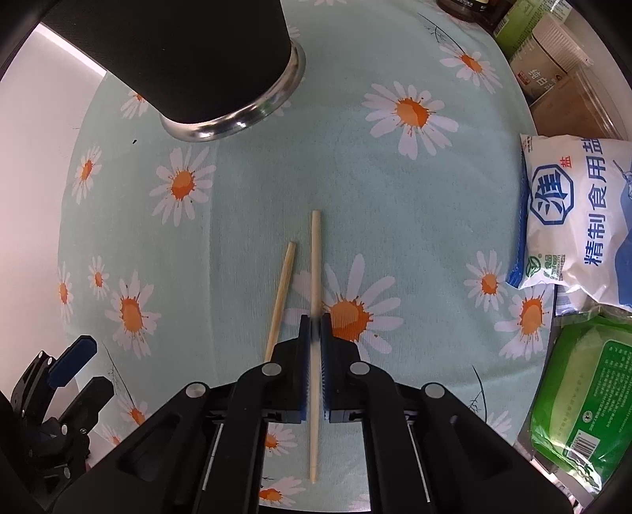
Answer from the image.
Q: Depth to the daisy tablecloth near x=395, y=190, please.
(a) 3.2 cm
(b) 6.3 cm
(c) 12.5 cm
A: c
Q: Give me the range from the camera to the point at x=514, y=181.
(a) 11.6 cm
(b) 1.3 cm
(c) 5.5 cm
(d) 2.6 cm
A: a
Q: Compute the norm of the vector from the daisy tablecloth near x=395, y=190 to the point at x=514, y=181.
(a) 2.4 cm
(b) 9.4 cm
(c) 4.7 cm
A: b
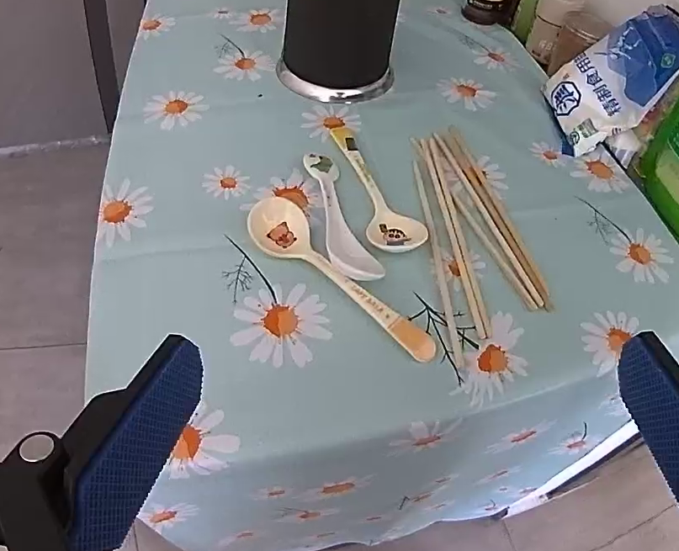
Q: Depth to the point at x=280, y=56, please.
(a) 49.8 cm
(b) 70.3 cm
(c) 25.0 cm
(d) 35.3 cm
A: a
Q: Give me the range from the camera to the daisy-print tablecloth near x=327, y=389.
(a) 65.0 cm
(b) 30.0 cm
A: b
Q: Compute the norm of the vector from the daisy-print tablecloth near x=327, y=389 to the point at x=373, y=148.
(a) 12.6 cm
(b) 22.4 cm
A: b
